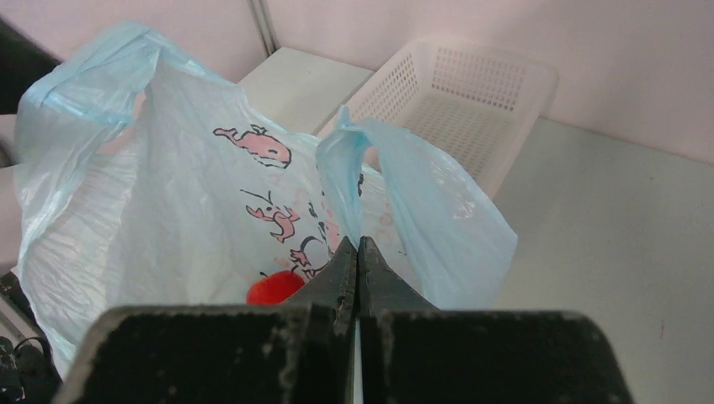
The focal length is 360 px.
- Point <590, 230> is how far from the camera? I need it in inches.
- 20.5 inches
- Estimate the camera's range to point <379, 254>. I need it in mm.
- 121 millimetres
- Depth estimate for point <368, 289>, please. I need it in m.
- 0.091 metres
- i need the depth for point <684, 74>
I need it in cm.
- 51.3 centimetres
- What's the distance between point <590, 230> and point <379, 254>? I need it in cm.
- 51.8 centimetres
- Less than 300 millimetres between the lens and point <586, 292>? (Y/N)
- N
